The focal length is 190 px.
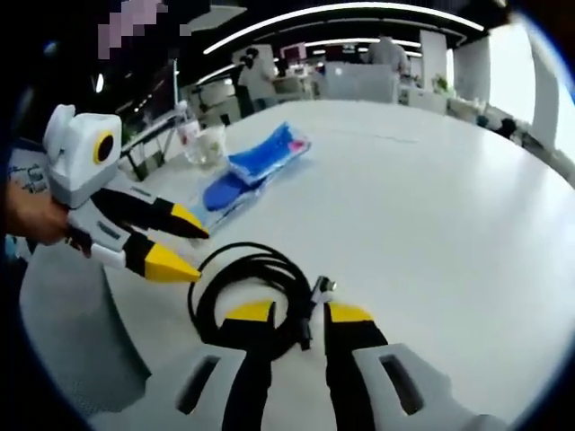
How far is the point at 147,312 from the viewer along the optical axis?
150 millimetres

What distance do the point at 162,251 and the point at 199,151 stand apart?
0.381 metres

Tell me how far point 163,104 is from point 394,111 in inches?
37.11

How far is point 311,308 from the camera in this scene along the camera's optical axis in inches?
5.23

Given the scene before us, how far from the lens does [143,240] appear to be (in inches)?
4.49

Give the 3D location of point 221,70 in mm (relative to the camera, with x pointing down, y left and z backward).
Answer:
(-4211, 2120, -3884)

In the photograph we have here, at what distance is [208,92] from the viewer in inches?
155.79

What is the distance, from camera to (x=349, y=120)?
1.734 feet

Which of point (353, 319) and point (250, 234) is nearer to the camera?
point (353, 319)

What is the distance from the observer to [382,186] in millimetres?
254

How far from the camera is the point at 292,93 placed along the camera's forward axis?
101.24 inches

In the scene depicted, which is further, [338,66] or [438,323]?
[338,66]

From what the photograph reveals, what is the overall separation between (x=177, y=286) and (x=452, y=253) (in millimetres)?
307

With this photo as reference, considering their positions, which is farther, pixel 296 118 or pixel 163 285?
pixel 296 118

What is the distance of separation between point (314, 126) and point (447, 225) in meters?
0.456

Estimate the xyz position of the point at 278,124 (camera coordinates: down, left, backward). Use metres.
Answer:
(-0.322, 0.058, -0.594)

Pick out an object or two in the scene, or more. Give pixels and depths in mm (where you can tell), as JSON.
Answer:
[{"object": "cable", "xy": [252, 292]}, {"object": "clear cup", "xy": [206, 145]}, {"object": "pouch", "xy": [256, 165], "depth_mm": 292}]

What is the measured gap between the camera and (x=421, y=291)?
5.31 inches
